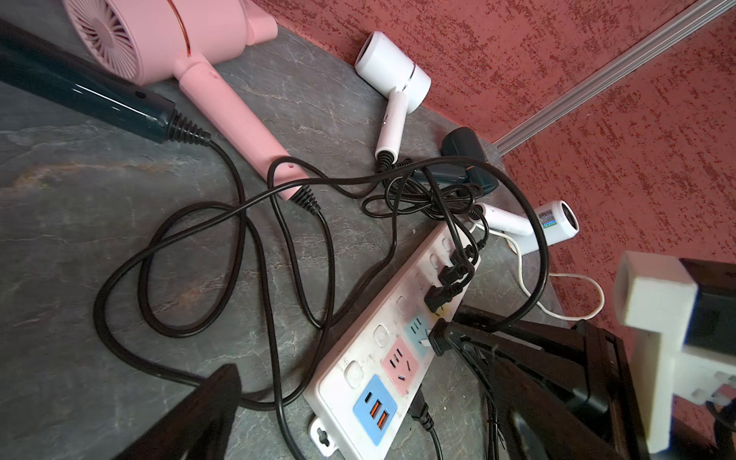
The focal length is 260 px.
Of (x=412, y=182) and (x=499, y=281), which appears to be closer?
(x=412, y=182)

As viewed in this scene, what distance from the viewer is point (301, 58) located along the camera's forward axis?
1.191 feet

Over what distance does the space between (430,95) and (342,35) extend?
0.23m

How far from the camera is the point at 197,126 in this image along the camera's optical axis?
0.772 feet

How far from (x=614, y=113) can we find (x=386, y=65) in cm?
57.5

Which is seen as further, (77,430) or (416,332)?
(416,332)

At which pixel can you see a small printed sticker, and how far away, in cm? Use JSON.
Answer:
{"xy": [549, 219], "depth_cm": 48.1}

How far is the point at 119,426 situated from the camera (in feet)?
0.47

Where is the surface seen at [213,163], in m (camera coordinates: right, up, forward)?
(-0.136, 0.054, 0.231)

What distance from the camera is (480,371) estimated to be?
0.20m

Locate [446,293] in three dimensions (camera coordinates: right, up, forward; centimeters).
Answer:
(8.7, -6.6, 27.7)

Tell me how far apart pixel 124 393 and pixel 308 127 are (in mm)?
276

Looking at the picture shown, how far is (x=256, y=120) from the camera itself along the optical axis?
0.23 metres

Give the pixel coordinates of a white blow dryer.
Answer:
(526, 230)

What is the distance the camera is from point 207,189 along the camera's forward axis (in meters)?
0.22

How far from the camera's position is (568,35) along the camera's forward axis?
491mm

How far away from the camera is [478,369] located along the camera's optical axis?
7.74 inches

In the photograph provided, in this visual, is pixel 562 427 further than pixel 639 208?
No

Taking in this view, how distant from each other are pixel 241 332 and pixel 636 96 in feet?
2.81
